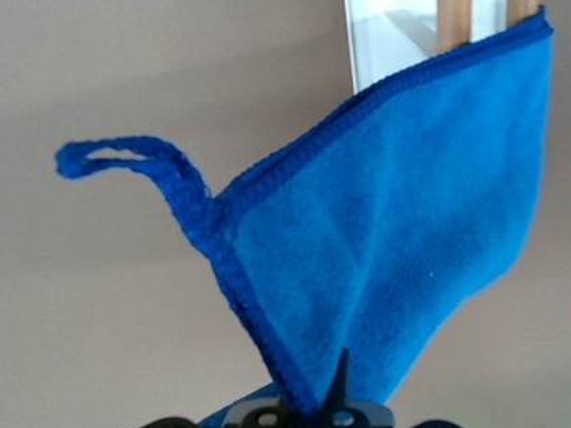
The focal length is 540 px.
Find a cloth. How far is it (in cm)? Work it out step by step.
Position in the image: (345, 243)
Opposite edges: (313, 128), (387, 395)
Apparent size = √((387 − 313)² + (395 − 128)²) = 277 px
Physical size ≈ 9.6 cm
Distance = focal length × physical size ÷ apparent size = 540 × 9.6 ÷ 277 = 18.7 cm
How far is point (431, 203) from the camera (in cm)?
23.2
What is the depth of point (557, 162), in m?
0.410
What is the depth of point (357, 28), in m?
0.345
